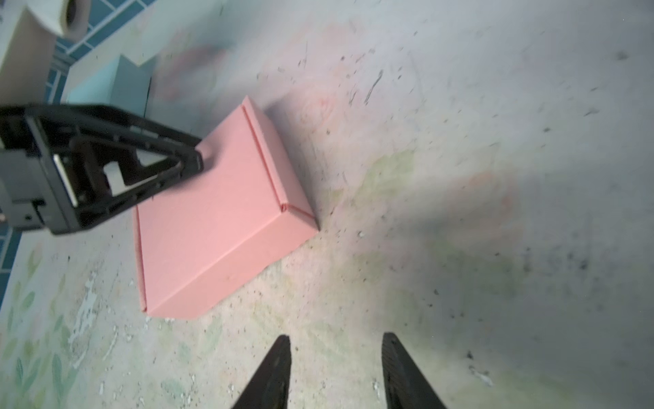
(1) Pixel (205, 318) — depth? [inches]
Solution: roughly 8.4 in
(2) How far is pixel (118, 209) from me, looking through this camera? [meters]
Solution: roughly 0.150 m
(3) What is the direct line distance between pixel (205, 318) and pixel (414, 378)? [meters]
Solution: roughly 0.207 m
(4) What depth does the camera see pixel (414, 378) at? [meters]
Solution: roughly 0.069 m
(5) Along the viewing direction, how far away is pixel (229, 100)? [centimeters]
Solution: roughly 26.4 cm
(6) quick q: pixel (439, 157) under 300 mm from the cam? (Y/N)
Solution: Y
